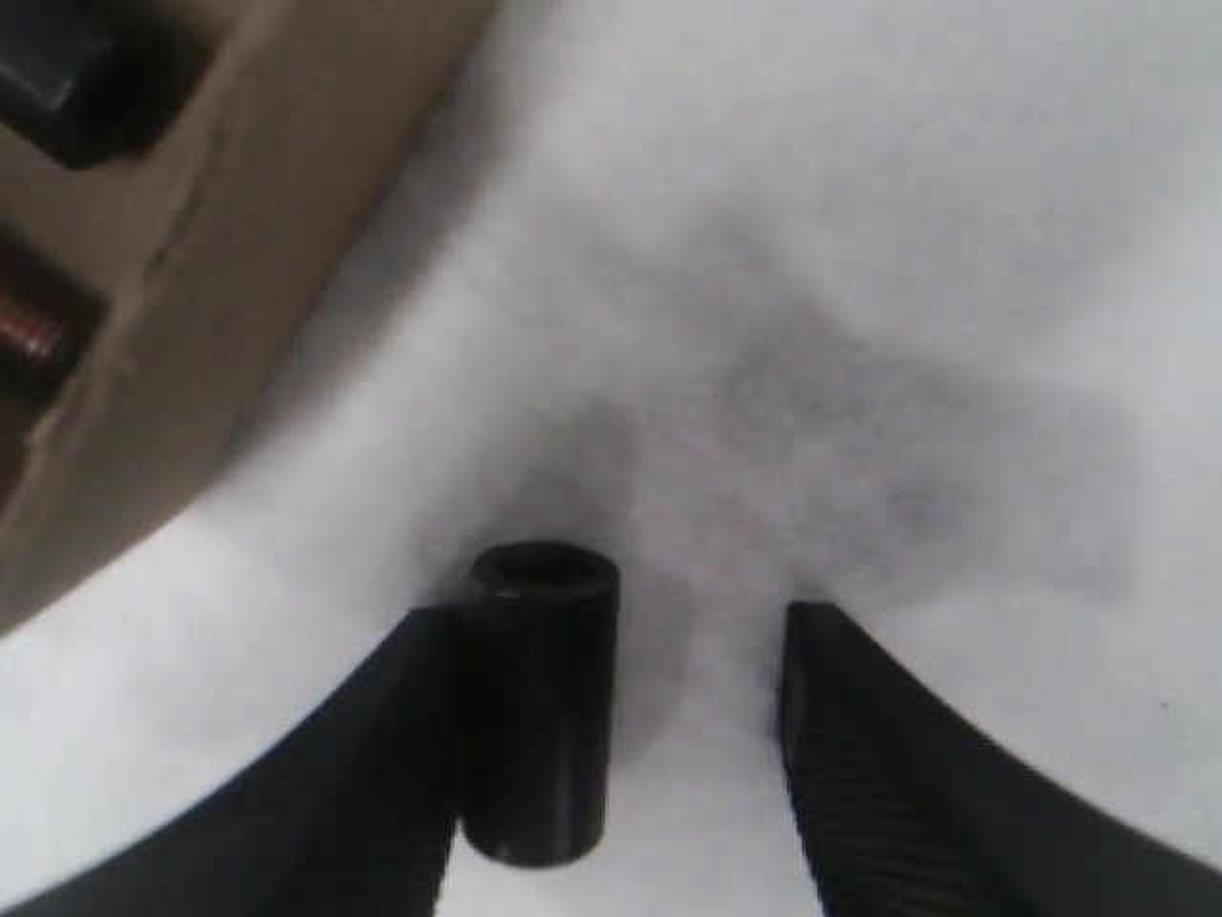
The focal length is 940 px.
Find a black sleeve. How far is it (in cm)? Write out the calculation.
Position in the image: (539, 709)
Edges: (521, 866), (542, 544)
Apparent span = sqrt((542 - 521)^2 + (866 - 544)^2) = 323 px
Actual span ≈ 3.9 cm
Distance from the camera = focal length * actual span / apparent span = 940 * 3.9 / 323 = 11.3 cm
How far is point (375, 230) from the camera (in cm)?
12.1
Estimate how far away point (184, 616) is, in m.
0.132
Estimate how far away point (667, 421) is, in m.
0.126
